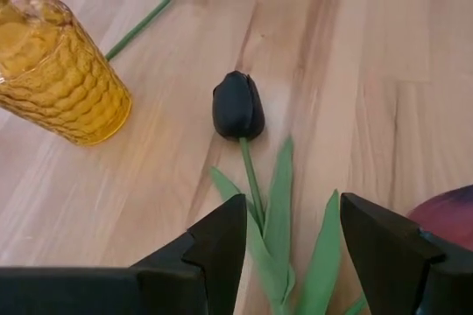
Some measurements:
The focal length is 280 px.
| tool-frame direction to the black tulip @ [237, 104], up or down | Up |
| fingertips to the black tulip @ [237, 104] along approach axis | 3.1in |
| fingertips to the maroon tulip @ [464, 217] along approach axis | 0.4in |
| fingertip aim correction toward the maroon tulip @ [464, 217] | Right 3.1in, down 0.4in |
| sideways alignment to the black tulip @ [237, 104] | Left 1.1in |
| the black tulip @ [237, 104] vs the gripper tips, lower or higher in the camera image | Higher |
